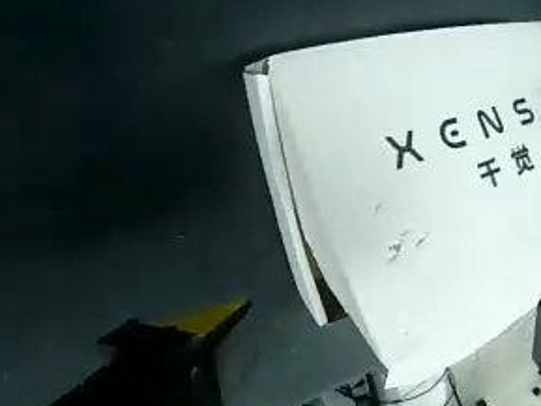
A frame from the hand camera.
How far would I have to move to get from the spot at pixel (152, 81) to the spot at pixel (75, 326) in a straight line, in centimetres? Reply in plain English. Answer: Best guess: 15.0 cm.
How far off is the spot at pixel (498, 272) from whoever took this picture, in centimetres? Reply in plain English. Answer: 15.8 cm.
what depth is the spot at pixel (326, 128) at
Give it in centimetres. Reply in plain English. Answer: I'd say 15.7 cm.
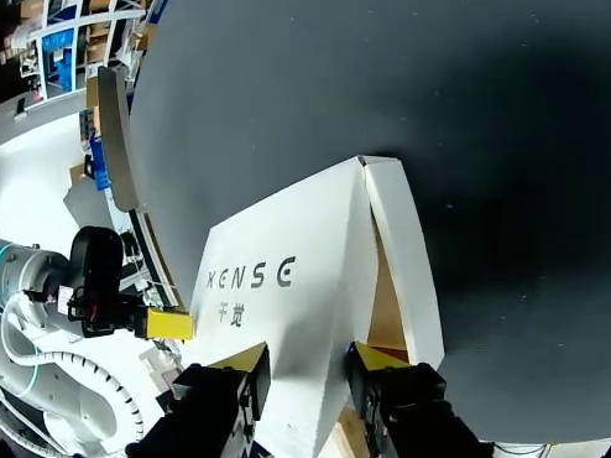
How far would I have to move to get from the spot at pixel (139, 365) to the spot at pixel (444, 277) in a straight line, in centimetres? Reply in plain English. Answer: Best guess: 350.6 cm.
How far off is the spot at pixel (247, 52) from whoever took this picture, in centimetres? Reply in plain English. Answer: 19.9 cm.
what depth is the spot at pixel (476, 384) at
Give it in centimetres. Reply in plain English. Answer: I'd say 13.4 cm.
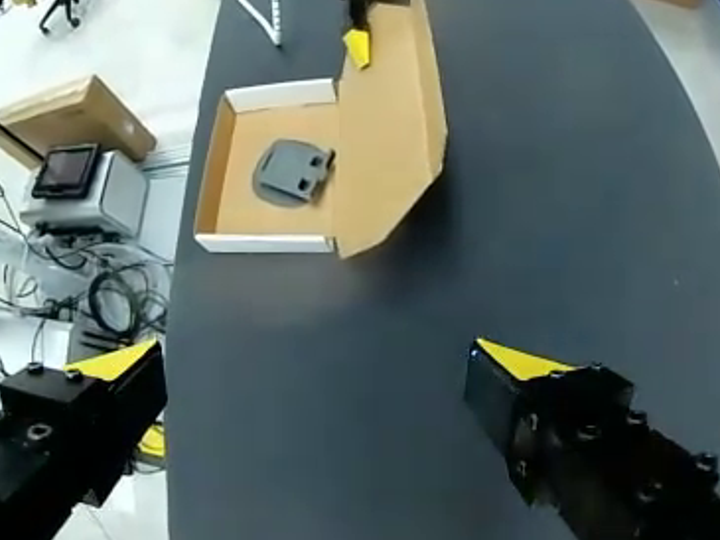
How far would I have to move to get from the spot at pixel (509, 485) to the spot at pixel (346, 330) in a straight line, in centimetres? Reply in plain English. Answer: Best guess: 22.6 cm.
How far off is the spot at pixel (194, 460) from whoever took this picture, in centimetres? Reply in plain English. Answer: 38.3 cm.
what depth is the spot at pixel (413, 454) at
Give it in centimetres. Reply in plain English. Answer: I'd say 36.1 cm.
